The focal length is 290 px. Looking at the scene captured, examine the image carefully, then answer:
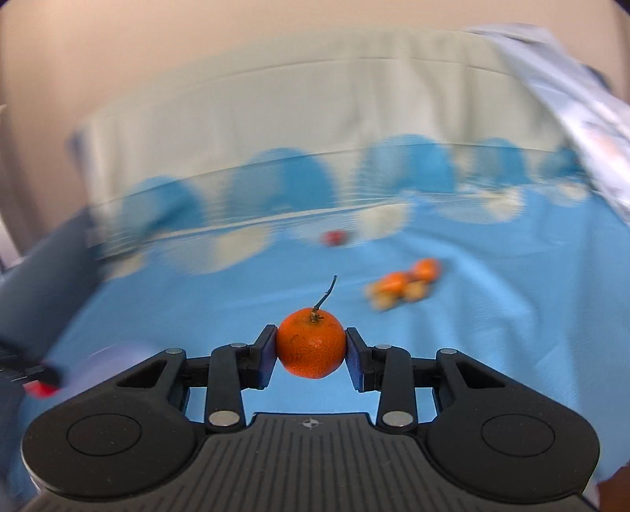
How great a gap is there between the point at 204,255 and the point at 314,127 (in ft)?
1.212

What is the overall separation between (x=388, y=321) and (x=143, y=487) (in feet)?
1.215

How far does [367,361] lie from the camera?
0.098m

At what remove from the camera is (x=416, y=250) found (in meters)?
0.486

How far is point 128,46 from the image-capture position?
55.4 centimetres

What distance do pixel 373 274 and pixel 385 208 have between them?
0.619 feet

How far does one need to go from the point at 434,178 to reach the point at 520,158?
314 millimetres

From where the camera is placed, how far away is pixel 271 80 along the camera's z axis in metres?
0.561

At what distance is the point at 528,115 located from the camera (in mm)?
592

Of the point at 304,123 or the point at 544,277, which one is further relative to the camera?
the point at 304,123

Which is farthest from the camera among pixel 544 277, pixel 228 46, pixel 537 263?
pixel 228 46

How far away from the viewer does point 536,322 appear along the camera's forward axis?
305 millimetres

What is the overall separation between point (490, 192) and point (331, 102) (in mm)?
423

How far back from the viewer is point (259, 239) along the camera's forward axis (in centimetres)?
61.9

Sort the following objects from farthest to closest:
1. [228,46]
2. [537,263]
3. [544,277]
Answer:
[228,46] > [537,263] > [544,277]

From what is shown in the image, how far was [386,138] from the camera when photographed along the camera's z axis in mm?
618

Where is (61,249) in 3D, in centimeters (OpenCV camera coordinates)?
(-58.7, -3.7, 50.4)

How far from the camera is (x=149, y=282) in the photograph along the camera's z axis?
54.7 cm

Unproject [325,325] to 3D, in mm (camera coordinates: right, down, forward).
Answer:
(6, 27, 127)

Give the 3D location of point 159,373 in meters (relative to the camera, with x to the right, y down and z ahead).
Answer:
(-0.048, 0.035, 0.080)

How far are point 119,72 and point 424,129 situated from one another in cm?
87.1

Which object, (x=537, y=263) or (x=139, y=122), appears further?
(x=139, y=122)

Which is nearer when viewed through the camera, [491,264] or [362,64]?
[491,264]
